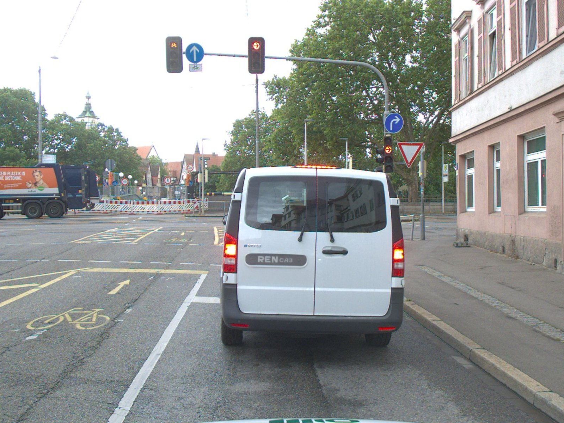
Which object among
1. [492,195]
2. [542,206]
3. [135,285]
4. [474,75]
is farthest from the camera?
[474,75]

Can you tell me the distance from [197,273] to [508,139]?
8739 millimetres

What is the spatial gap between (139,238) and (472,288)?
41.9ft

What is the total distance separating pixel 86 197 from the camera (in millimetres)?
39558

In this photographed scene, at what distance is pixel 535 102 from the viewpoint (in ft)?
41.8

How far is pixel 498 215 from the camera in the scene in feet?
51.1

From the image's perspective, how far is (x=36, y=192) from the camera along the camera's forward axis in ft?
127

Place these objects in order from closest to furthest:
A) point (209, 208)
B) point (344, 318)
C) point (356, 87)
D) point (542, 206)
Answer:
point (344, 318) < point (542, 206) < point (356, 87) < point (209, 208)

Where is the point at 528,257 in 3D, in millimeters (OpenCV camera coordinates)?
(5846, 1050, 13473)

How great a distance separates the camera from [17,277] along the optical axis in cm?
1075

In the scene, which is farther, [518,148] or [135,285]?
[518,148]

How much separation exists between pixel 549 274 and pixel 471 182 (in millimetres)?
7989

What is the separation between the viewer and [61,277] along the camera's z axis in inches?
421

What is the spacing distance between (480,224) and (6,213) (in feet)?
106

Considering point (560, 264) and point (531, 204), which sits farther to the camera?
point (531, 204)

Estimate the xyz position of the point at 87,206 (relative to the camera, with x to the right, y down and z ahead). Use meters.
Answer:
(-13.52, -0.37, 39.73)

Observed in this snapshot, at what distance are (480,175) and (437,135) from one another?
33797 millimetres

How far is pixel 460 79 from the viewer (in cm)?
1873

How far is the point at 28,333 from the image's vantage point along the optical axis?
6526mm

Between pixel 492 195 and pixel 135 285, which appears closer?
pixel 135 285

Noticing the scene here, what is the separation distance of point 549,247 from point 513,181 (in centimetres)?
258

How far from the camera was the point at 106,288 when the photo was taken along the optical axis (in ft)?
31.8

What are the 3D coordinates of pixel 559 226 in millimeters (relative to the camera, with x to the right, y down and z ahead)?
(5812, 289, 11872)
